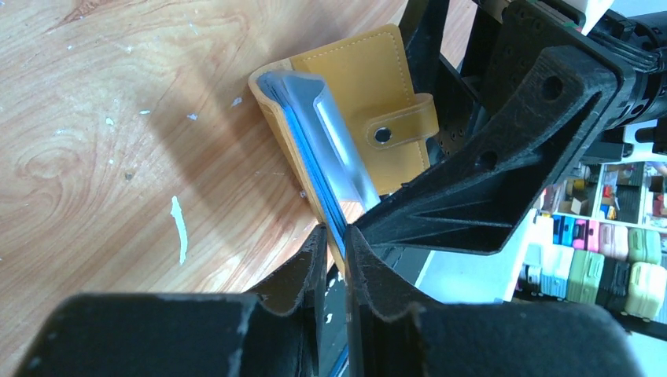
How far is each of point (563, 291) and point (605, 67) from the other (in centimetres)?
419.6

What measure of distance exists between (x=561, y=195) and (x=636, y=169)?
0.836 m

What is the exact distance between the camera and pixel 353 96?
17.7cm

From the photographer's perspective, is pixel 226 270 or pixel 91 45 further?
pixel 226 270

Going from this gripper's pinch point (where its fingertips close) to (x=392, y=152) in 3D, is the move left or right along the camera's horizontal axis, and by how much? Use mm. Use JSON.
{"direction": "right", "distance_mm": 30}

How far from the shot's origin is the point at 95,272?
13.8 cm

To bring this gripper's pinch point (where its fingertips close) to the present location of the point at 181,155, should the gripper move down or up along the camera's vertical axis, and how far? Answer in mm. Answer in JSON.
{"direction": "up", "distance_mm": 34}

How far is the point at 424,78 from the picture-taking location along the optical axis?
191 millimetres

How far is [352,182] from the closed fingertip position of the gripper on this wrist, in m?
0.025

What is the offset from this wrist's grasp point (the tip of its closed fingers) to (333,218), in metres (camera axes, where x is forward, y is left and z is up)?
(-0.003, 0.001, 0.006)

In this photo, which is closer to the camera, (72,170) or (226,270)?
(72,170)

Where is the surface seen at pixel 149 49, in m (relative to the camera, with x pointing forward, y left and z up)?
(0.143, 0.081, 0.061)

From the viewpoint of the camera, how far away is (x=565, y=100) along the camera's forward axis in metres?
0.105

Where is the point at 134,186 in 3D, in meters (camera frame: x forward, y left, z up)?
(0.145, 0.088, 0.002)

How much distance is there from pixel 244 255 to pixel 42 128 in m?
0.108

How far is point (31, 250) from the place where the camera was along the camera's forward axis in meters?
0.122

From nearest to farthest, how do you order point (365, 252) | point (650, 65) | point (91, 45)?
point (365, 252)
point (91, 45)
point (650, 65)

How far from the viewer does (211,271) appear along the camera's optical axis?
178mm

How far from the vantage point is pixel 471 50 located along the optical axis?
18.2cm

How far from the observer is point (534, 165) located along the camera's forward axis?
13.2cm

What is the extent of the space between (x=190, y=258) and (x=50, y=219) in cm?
6.0

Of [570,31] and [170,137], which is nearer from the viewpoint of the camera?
[570,31]

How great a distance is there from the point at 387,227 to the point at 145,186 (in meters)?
0.109

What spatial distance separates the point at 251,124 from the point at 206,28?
0.050 m

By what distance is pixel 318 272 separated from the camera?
0.094 meters

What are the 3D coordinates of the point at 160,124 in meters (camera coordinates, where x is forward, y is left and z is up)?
(0.150, 0.080, 0.030)

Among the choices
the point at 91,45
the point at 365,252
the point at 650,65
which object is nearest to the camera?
the point at 365,252
